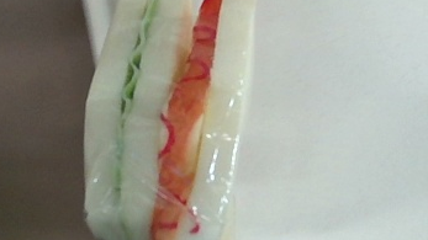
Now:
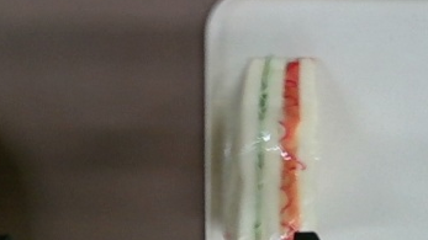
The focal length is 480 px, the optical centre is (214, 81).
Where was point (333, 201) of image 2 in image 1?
[299, 154]
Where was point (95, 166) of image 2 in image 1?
out of view
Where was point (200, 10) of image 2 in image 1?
out of view
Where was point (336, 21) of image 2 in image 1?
out of view
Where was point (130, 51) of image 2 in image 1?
out of view
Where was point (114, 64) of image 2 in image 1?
out of view
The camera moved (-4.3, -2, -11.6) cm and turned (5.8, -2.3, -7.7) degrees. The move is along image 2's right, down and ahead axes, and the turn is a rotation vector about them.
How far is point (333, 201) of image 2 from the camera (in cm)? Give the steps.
Match in image 1: (299, 154)
Lens distortion: small
With the camera's turn undone = (299, 154) rotated by (-5.8, 2.3, 7.7) degrees = (307, 218)
Parallax in x = 307 - 333 = -26 px
Pixels from centre = 307 - 214 = 93 px
Depth = (focal length * move right - pixels from centre * move ahead) / parallax = (480 * (-4.3) - 93 * (-11.6)) / (-26) = (-2064 - (-1078.8)) / (-26) = -985.2 / (-26) = 37.9 cm
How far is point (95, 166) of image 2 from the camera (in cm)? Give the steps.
Match in image 1: out of view, so can't triangulate
Depth by eye ≈ 38.9 cm
